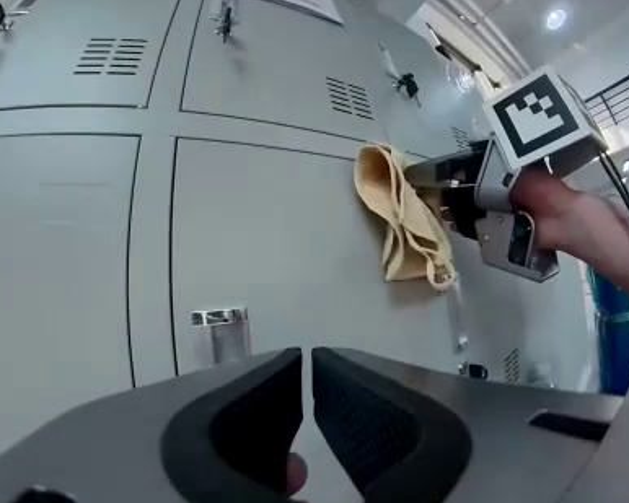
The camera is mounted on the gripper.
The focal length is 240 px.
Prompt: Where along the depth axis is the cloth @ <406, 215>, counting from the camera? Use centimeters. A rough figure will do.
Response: 25 cm

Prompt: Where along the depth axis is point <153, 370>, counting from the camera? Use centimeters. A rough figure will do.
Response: 14 cm

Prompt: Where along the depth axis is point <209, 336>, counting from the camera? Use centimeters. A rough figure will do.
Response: 17 cm

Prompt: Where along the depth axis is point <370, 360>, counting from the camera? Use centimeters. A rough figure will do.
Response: 9 cm

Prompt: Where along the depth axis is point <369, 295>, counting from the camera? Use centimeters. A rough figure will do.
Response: 24 cm

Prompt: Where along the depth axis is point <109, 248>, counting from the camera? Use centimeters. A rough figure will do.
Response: 14 cm

